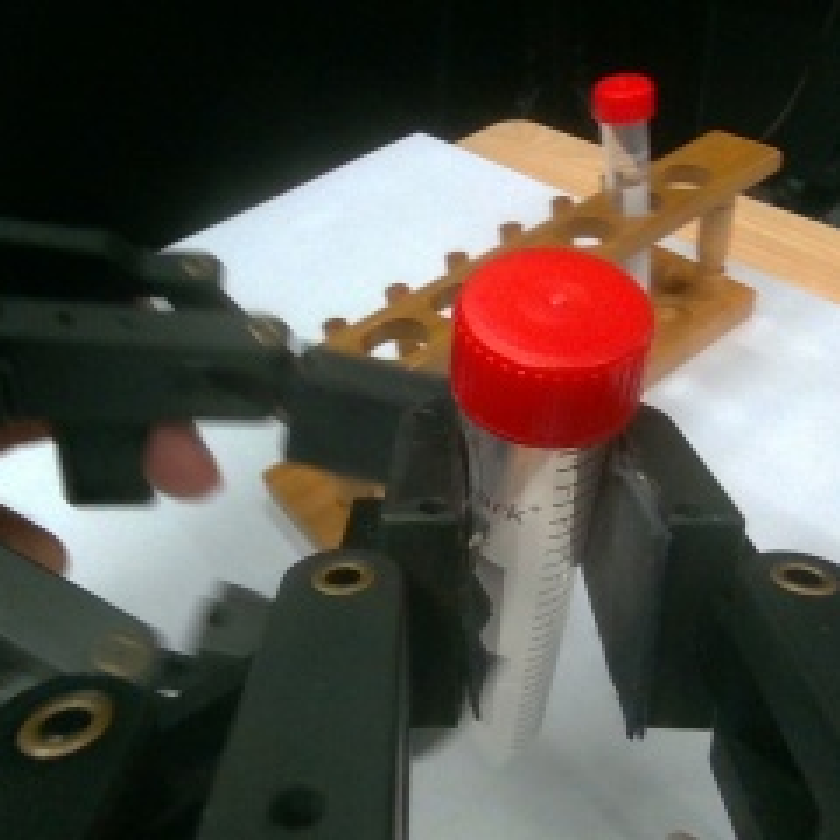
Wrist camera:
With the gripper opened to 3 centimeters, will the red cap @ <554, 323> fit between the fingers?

Yes

